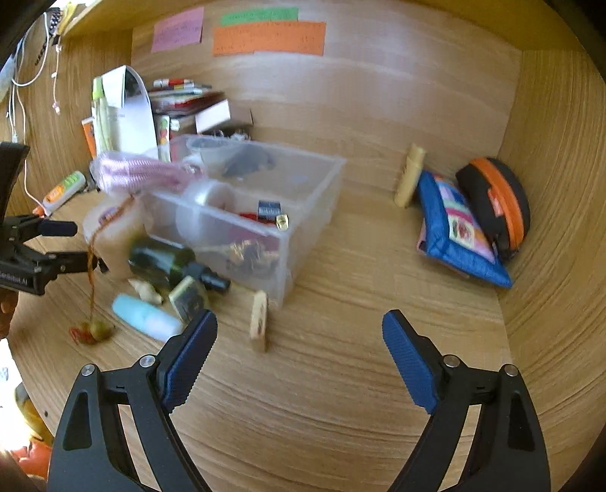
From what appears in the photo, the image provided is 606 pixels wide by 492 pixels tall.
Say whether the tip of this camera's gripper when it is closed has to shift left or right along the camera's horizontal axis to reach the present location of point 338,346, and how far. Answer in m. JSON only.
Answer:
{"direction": "right", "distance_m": 0.029}

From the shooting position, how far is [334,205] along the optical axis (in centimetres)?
28.8

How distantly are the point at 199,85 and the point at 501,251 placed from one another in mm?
525

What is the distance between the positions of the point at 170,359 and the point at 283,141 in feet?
1.289

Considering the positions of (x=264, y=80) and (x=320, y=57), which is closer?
(x=320, y=57)

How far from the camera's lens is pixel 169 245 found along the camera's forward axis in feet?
0.584

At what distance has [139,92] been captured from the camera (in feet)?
0.796

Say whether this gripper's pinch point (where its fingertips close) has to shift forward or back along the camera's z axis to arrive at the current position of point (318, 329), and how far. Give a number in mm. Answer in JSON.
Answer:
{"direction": "forward", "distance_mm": 52}

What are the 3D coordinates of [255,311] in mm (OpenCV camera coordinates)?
(-32, 43, 161)

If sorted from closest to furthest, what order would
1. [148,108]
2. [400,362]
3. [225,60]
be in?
1. [400,362]
2. [148,108]
3. [225,60]

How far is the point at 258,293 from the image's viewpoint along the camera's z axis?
173 mm

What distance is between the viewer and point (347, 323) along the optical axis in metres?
0.188

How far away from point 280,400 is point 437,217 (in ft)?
0.767

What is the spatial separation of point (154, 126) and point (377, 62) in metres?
0.377

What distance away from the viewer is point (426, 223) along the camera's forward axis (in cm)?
23.8

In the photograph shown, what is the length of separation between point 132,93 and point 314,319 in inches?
17.28

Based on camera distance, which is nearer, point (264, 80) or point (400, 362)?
point (400, 362)

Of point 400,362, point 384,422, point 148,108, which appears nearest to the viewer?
point 400,362

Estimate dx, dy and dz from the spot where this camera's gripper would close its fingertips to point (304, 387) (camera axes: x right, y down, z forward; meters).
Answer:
(0.002, 0.058, 0.014)

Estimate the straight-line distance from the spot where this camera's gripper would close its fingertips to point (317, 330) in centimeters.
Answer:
5.9

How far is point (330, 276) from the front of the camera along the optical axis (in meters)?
0.225

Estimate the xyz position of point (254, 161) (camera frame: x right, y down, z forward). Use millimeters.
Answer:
(-61, -122, 294)

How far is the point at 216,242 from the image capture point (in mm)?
177

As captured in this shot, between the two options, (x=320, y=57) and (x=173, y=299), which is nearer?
(x=173, y=299)

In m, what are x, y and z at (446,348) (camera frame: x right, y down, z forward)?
(0.135, 0.089, 0.171)

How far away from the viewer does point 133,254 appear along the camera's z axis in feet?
0.541

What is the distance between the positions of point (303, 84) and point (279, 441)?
43.9cm
